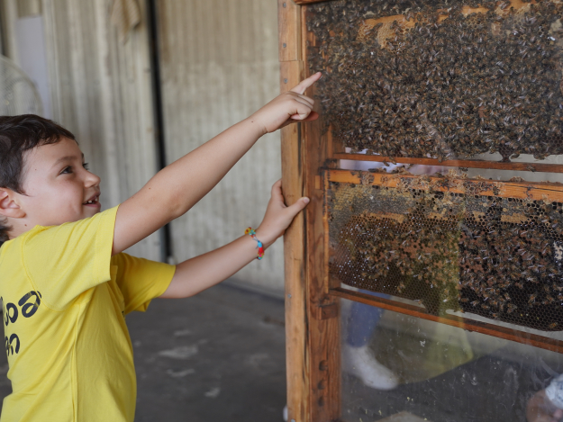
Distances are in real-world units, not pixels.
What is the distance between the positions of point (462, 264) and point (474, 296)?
79 mm

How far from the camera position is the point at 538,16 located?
1.10 meters

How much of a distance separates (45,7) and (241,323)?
339 centimetres

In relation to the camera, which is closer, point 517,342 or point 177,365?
point 517,342

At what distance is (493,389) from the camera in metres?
1.29

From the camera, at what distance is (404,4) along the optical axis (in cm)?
128

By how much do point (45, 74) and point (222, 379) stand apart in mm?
3645

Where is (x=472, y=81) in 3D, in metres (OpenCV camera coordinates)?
(0.40, -0.27, 1.20)

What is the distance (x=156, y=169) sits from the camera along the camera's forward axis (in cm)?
484

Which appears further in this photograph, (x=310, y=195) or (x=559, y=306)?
(x=310, y=195)

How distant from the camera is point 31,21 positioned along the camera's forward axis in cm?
522

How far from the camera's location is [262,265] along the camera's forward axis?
172 inches

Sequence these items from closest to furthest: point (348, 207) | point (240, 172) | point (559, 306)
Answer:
point (559, 306) < point (348, 207) < point (240, 172)

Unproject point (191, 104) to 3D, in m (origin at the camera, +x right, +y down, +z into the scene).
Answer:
(-0.72, -0.85, 4.54)

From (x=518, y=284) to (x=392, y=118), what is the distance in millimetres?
455

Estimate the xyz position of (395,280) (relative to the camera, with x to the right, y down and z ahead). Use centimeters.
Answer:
(28, 17, 140)

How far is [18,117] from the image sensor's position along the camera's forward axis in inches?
56.1

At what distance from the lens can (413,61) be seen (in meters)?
1.27

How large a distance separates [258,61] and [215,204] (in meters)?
1.21

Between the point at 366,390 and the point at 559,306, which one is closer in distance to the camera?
the point at 559,306

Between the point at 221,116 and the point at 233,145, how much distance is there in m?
3.23

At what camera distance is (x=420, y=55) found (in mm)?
1252

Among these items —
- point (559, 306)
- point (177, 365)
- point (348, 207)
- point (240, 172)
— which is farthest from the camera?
point (240, 172)
